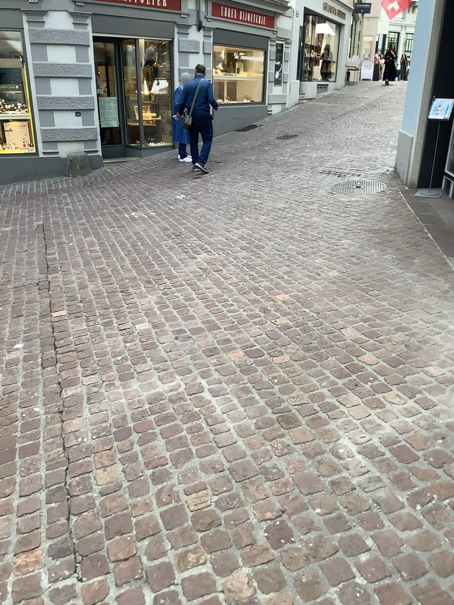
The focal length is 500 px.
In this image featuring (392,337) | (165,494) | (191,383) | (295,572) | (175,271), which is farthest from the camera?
(175,271)

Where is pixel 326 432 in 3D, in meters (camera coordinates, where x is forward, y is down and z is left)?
(2.22, 0.60, -0.44)

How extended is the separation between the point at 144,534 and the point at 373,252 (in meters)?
3.33

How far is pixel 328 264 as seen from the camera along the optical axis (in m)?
4.23

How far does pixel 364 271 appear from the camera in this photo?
4.03m

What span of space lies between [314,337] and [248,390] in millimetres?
677

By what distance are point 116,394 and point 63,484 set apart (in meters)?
0.64

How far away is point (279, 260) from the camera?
4.42 metres

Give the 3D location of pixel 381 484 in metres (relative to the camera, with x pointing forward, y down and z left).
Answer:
(1.91, 0.72, -0.59)

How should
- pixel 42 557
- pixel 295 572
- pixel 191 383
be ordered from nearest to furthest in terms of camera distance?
pixel 295 572
pixel 42 557
pixel 191 383

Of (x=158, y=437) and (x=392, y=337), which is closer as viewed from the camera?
(x=158, y=437)

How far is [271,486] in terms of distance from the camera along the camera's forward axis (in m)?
1.94

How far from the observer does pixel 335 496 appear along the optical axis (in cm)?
188

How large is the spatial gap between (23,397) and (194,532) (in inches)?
54.3

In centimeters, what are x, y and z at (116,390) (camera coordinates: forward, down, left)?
(269, 50, 59)

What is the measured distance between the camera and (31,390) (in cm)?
277

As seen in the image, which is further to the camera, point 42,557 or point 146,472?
point 146,472

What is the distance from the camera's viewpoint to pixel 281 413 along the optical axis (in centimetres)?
238

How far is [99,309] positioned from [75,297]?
38 cm

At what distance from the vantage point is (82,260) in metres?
4.88

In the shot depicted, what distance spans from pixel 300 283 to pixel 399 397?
62.7 inches

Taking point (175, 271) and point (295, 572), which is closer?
point (295, 572)

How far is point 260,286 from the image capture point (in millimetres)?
3900
